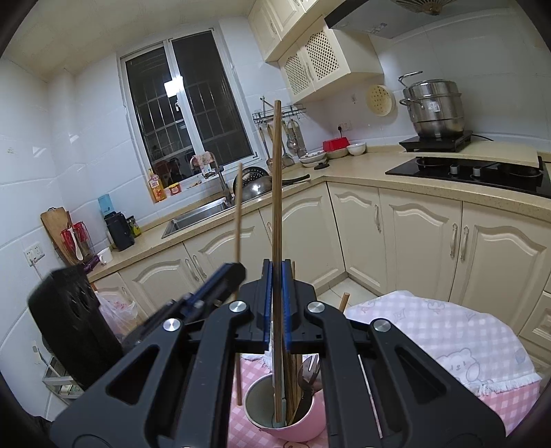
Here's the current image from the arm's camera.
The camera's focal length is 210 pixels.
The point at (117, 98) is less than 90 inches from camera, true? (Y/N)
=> Y
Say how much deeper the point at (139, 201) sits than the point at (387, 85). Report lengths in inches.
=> Relative to the point at (387, 85), the point at (139, 201) is further back by 11.0 inches.
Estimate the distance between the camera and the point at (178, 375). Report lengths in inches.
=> The camera is separated from the point at (178, 375) by 1.9 inches.
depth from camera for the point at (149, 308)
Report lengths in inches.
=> The estimated depth of the point at (149, 308) from the camera is 37.9 inches.
